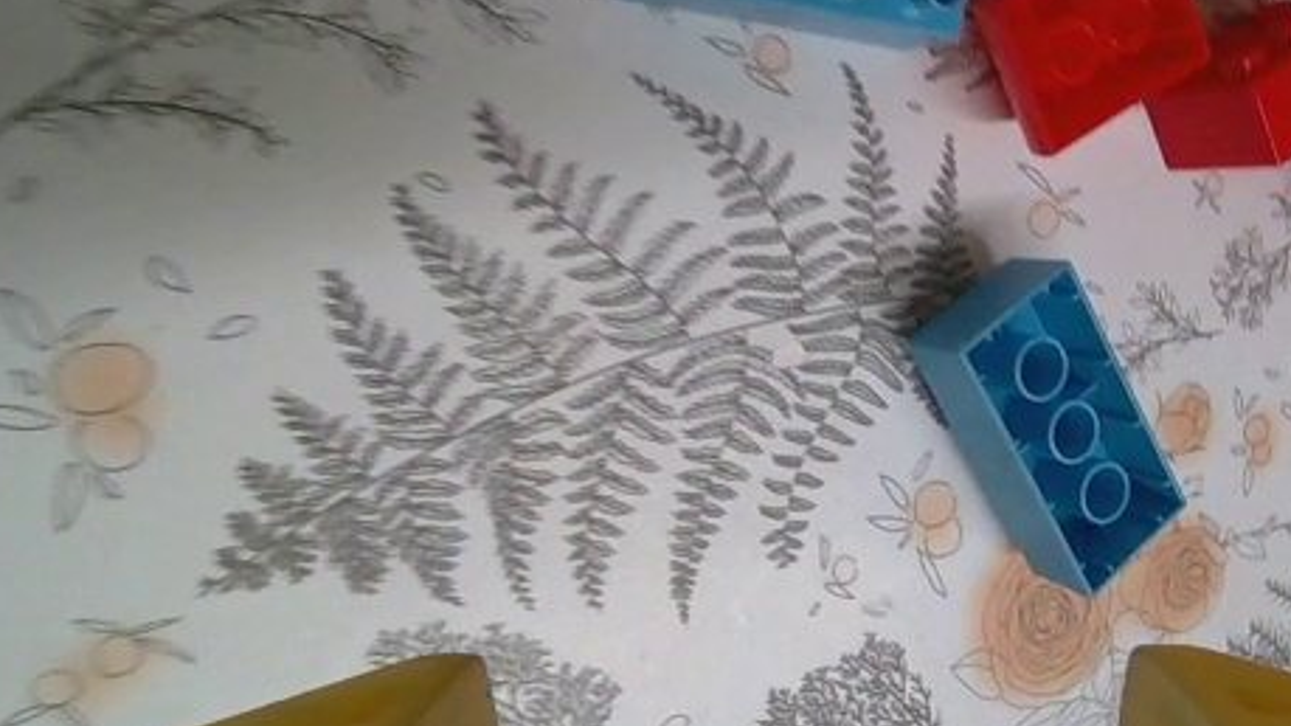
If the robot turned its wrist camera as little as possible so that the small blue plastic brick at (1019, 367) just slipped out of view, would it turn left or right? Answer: left
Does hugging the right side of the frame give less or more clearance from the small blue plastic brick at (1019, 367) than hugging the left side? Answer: less
